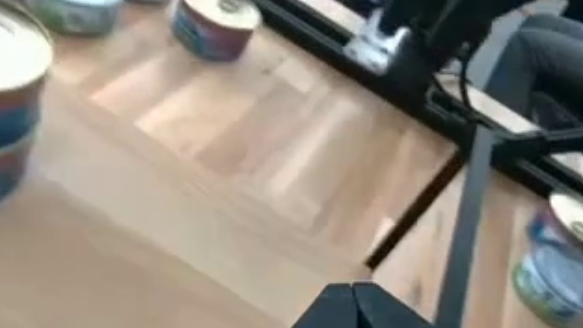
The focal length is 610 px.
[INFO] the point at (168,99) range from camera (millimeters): 551
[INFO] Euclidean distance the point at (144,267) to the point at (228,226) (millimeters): 70
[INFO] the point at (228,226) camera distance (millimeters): 397
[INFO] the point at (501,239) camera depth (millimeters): 603
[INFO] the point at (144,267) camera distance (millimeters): 346
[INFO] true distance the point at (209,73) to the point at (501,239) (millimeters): 338
